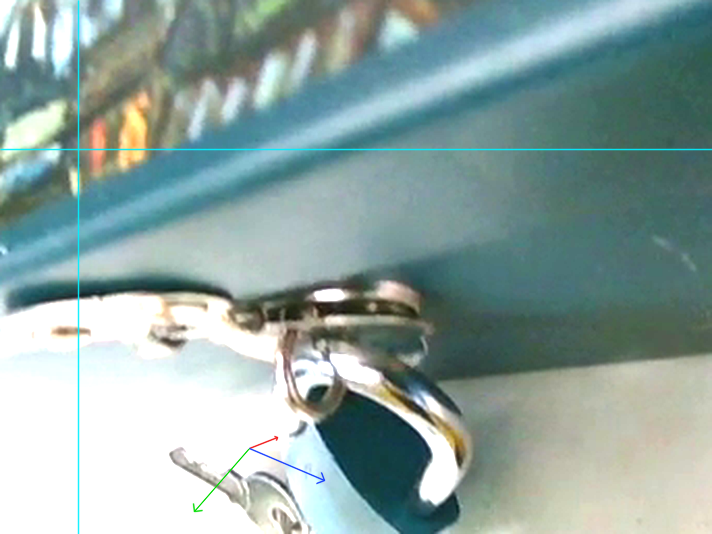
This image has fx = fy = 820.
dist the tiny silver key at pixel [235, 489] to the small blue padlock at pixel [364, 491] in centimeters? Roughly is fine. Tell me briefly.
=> I'd say 5 centimetres.
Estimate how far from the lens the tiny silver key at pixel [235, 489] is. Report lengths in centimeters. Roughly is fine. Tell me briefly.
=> Its depth is about 14 centimetres.
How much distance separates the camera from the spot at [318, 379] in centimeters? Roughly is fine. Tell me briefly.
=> 8 centimetres or so.
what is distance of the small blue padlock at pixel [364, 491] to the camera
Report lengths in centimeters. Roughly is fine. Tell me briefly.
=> Estimated at 9 centimetres.
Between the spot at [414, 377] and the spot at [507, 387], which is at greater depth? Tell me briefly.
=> Farther: the spot at [507, 387]
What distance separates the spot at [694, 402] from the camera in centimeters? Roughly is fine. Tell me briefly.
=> Somewhere near 9 centimetres.
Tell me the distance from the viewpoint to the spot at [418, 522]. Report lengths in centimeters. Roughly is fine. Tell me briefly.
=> Maybe 9 centimetres.
